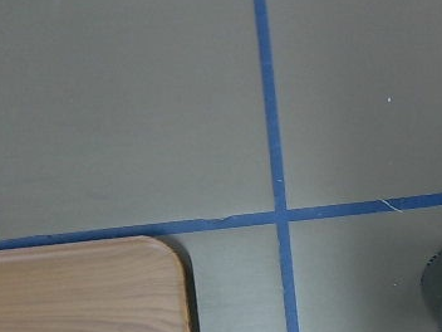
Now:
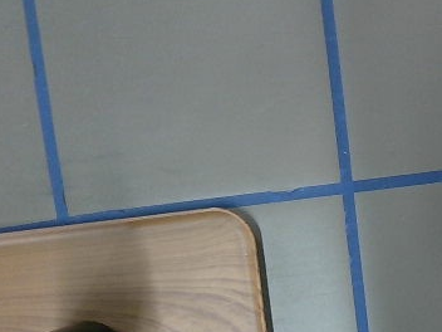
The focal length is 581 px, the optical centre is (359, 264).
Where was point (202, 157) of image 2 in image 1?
[132, 183]
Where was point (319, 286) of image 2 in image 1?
[251, 317]
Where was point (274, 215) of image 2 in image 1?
[205, 243]
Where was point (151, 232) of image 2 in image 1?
[78, 258]
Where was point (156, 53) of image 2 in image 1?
[85, 75]
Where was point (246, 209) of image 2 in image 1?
[176, 237]
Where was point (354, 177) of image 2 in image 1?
[289, 206]
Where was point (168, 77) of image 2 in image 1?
[98, 100]
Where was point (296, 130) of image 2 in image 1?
[229, 156]
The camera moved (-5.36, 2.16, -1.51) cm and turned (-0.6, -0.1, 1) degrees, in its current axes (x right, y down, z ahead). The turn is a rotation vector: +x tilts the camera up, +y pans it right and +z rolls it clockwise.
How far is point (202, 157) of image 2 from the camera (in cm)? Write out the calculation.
Same point in image 1: (132, 183)
Lens distortion: small
Without the rotation = (132, 183) rotated by (0.6, 0.1, -1) degrees = (131, 181)
Shift in x = 131 - 202 = -71 px
Pixels from centre = 131 - 359 = -228 px
Depth = (focal length × move right - pixels from centre × move ahead) / shift = (581 × (-5.36) - (-228) × (-1.51)) / (-71) = (-3114.16 - 344.28) / (-71) = -3458.44 / (-71) = 48.7 cm
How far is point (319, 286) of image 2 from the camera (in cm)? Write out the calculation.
Same point in image 1: (251, 317)
Lens distortion: small
Without the rotation = (251, 317) rotated by (0.6, 0.1, -1) degrees = (253, 313)
Shift in x = 253 - 319 = -66 px
Pixels from centre = 253 - 359 = -106 px
Depth = (focal length × move right - pixels from centre × move ahead) / shift = (581 × (-5.36) - (-106) × (-1.51)) / (-66) = (-3114.16 - 160.06) / (-66) = -3274.22 / (-66) = 49.6 cm
